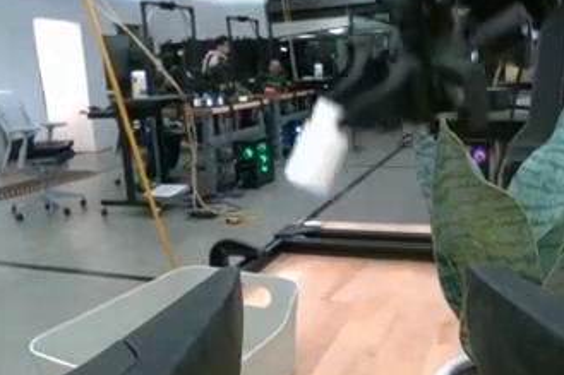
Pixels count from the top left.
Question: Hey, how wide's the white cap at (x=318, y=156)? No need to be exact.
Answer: roughly 4 centimetres

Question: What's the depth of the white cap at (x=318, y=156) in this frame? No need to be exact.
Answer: 46 centimetres from the camera.

